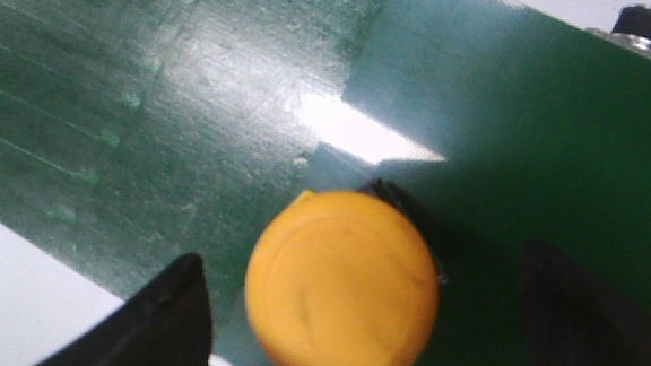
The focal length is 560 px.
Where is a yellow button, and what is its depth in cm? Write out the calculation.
Location: (343, 277)
Edges: (245, 294), (436, 294)
Span in the image = 436 - 245 = 191 px
Real span ~ 4.2 cm
Depth = focal length * real span / span in the image = 560 * 4.2 / 191 = 12.3 cm
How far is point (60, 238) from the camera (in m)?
0.198
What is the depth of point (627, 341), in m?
0.077
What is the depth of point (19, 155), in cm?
20.4
